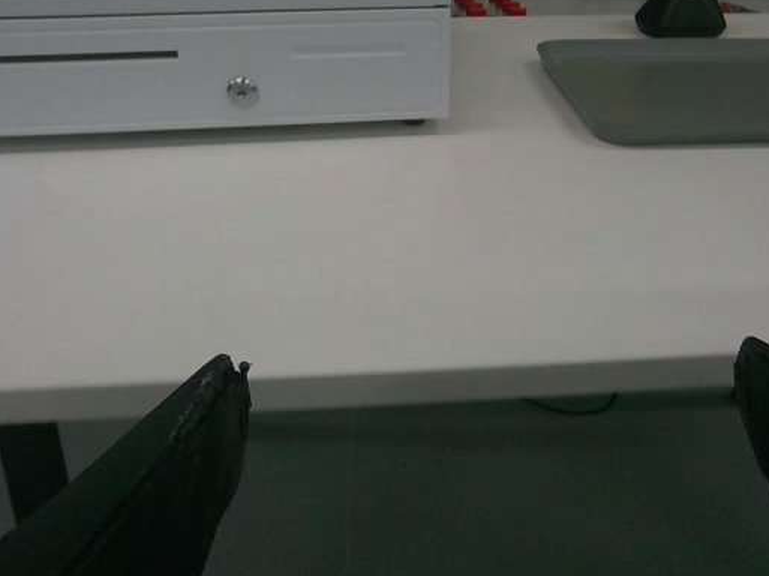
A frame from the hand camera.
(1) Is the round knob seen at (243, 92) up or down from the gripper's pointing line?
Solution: For pointing at the round knob seen at (243, 92), the required vertical shift in the gripper's frame is down.
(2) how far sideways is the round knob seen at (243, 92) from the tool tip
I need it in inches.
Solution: For the round knob seen at (243, 92): 5.7in to the left.
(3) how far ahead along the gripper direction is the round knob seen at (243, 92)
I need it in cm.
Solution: 36.6cm.
